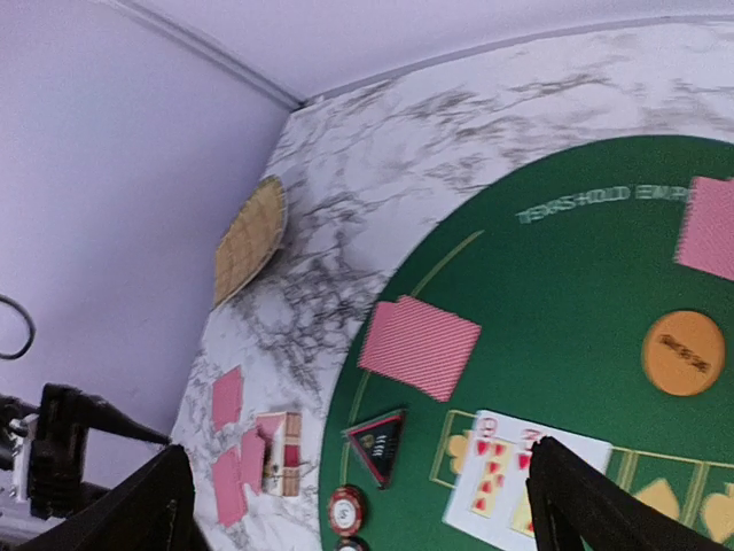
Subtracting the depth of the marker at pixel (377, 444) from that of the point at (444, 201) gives 51 mm.
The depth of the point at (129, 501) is 64 mm.
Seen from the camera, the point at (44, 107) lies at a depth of 463 mm.
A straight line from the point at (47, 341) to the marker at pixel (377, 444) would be 581 mm long.
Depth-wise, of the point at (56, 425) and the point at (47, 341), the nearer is the point at (56, 425).
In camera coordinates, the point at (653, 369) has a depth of 181 mm.
